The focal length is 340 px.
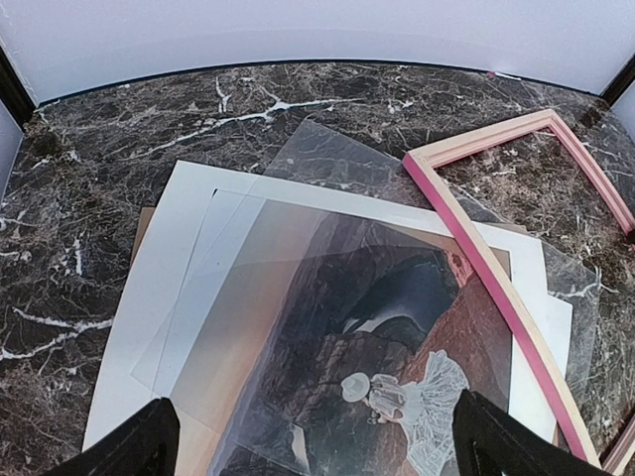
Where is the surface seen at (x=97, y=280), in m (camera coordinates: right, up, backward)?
(-0.192, -0.037, -0.267)

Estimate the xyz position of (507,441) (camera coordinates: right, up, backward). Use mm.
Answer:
(47, -47, -61)

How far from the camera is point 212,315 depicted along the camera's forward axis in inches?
10.34

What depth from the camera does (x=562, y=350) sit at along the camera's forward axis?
273 millimetres

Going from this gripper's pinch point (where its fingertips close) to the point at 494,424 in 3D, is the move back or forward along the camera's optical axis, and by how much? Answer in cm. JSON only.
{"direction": "back", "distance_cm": 2.4}

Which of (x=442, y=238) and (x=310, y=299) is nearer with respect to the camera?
(x=310, y=299)

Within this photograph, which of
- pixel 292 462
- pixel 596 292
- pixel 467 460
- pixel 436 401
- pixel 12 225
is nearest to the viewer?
pixel 467 460

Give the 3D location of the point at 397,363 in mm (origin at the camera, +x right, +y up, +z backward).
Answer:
(72, -101, -259)

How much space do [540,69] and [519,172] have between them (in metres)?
0.31

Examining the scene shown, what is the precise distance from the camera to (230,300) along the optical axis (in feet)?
0.88

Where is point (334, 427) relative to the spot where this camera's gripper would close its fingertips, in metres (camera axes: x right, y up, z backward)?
(0.017, -0.090, -0.140)

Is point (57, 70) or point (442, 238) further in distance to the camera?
point (57, 70)

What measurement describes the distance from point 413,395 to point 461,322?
0.08m

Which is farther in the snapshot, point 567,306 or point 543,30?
point 543,30

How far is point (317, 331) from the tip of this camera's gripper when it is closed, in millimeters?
174

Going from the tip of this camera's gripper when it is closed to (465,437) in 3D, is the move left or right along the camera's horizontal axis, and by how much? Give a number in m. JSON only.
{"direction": "right", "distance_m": 0.044}

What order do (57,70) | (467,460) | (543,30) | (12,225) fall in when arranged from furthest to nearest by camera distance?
(543,30) > (57,70) > (12,225) > (467,460)

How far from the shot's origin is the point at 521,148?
15.56 inches

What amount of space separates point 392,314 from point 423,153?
178mm

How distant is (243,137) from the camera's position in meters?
0.35

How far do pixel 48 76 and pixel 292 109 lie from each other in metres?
0.36

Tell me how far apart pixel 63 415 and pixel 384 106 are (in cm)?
47.2

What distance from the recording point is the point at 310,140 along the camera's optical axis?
1.162ft

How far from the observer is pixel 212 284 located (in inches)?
10.79

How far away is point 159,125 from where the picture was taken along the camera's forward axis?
349 mm

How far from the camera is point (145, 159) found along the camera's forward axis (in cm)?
32.8

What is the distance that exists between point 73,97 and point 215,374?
409 mm
